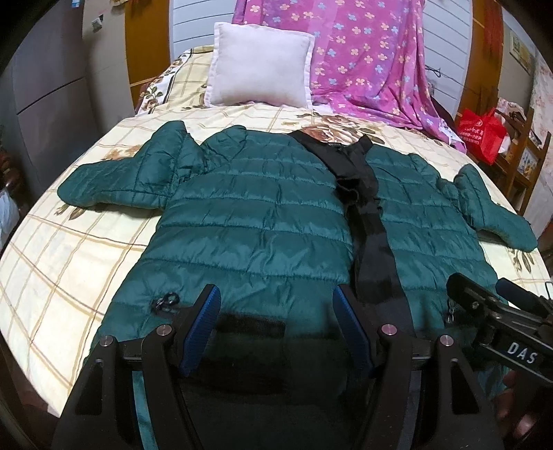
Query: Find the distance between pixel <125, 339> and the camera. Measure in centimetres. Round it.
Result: approximately 12 cm
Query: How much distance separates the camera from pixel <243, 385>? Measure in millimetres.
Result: approximately 109 mm
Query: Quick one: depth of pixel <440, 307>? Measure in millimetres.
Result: approximately 148 mm
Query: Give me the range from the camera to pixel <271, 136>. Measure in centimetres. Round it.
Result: approximately 36 cm
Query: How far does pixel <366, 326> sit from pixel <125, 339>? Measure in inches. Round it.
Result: approximately 7 in
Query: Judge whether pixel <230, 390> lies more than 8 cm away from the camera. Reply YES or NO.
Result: YES
